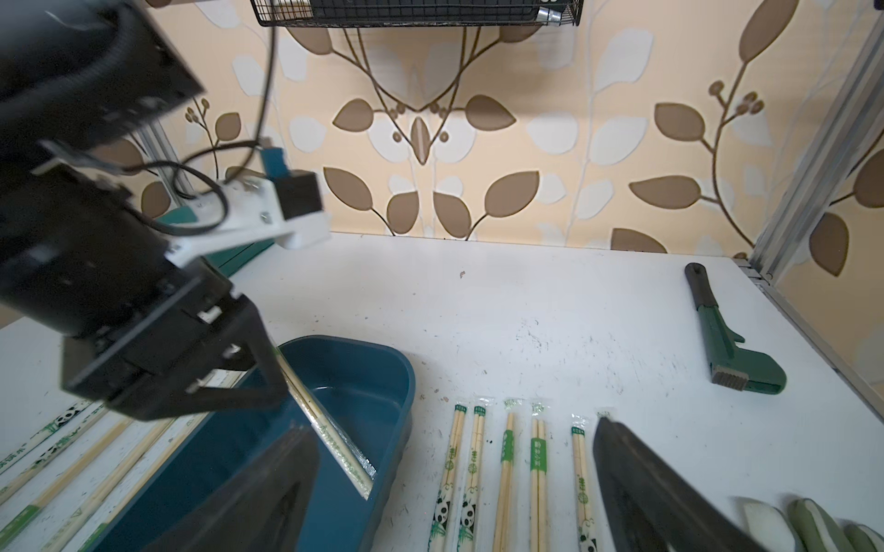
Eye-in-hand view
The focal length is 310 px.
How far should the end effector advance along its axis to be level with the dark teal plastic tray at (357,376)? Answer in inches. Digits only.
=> 7.5
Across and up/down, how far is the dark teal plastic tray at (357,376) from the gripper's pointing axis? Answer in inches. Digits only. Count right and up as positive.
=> (-4.0, -6.3)
